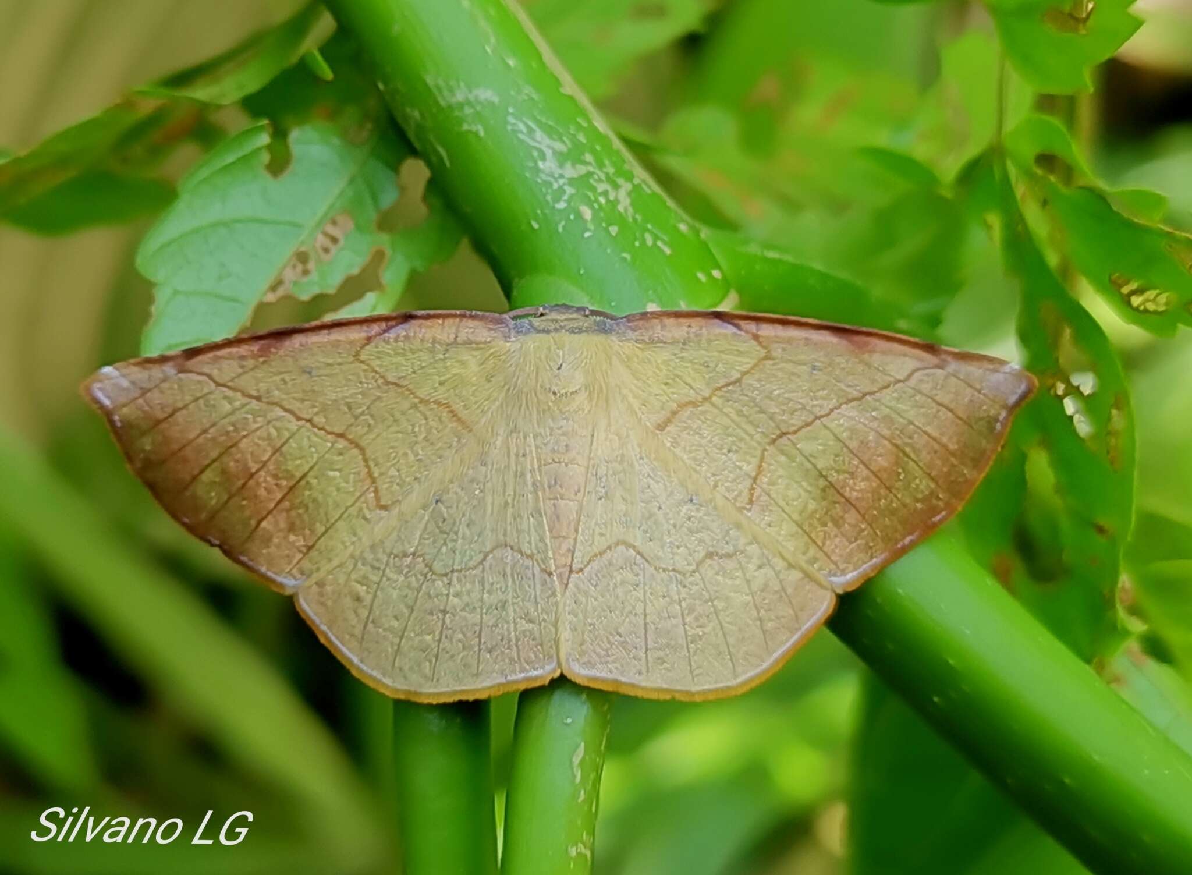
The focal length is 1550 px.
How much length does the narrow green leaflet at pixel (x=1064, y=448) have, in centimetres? close to 2.1 centimetres
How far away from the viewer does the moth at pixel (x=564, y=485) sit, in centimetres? I'd say 6.5 centimetres.
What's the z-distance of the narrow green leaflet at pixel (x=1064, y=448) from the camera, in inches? Close to 2.6 inches.
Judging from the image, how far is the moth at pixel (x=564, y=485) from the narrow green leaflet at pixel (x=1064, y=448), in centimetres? Around 2.1 centimetres.
